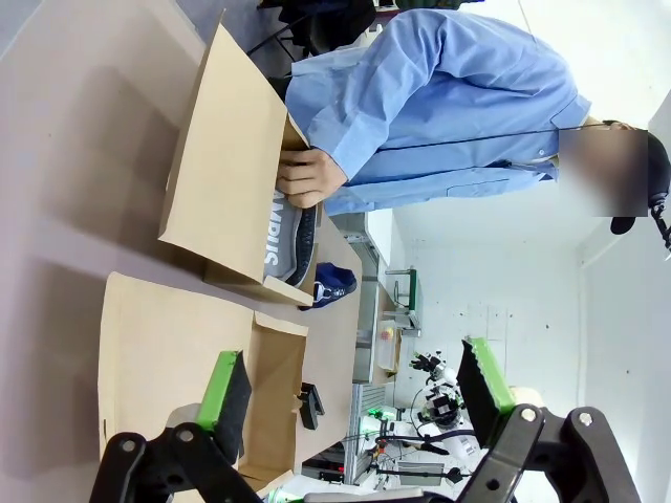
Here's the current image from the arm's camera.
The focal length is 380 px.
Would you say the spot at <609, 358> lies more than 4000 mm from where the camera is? No
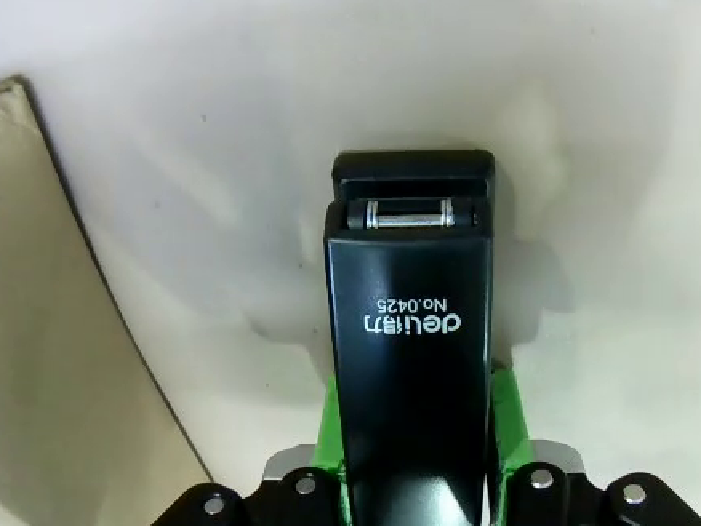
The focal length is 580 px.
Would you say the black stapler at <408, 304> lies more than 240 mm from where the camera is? No
